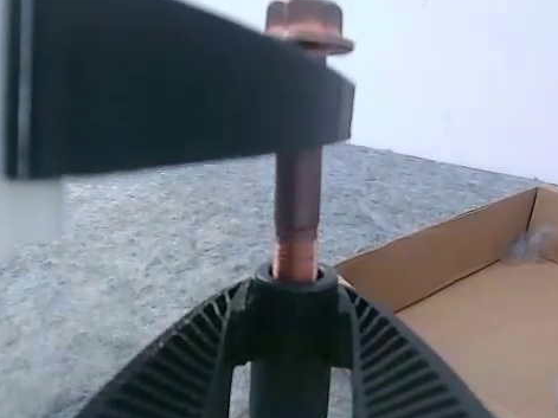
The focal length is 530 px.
Check: point (423, 128) nearer than 100cm to camera? (yes/no)
Answer:
yes
For point (30, 392) and the black sleeve located at (290, 343), which is farther from the camera?
Answer:
point (30, 392)
What distance separates the cardboard box located at (495, 308) from the camera (centimeters)? Leave out the unit.
Answer:
28.3
